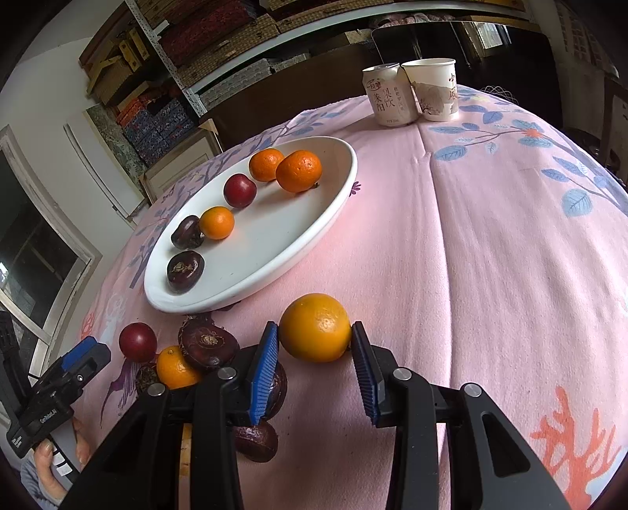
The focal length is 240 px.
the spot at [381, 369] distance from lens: 81 millimetres
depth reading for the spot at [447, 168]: 181 millimetres
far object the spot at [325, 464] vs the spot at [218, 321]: the spot at [218, 321]
